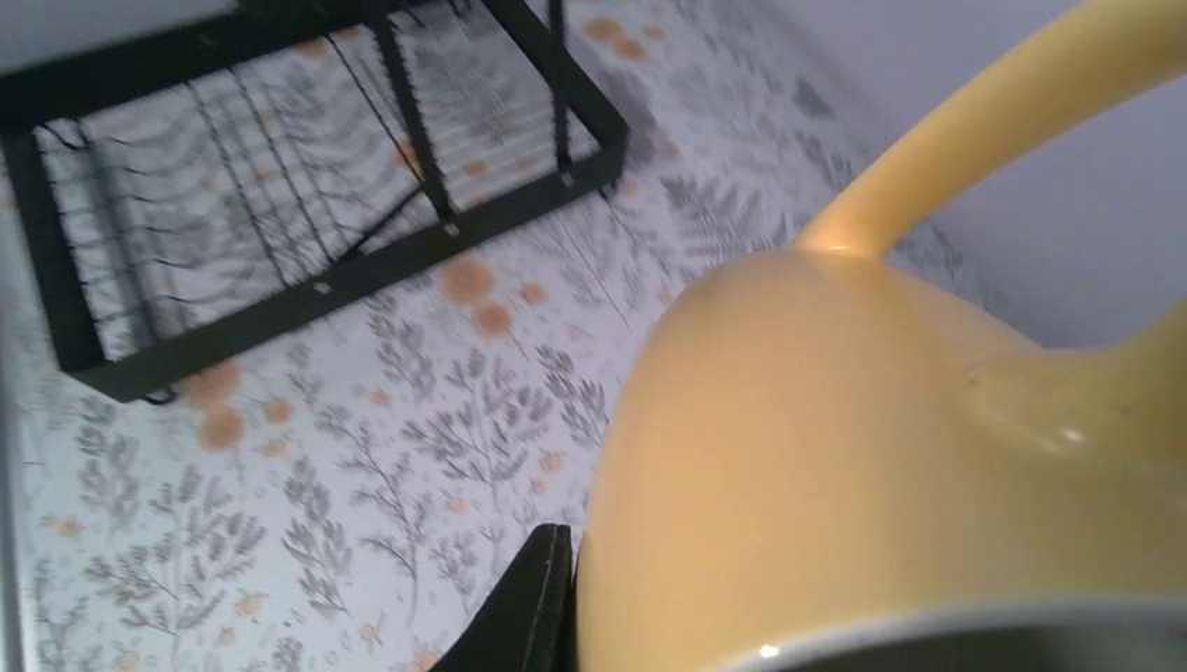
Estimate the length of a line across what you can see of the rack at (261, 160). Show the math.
Actual span ≈ 41.6 cm
Opposite edges: (31, 255), (591, 82)
Span in pixels = √((591 - 31)² + (255 - 82)²) = 586 px
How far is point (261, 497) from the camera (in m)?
0.392
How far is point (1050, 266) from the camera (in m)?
0.441
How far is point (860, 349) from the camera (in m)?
0.072
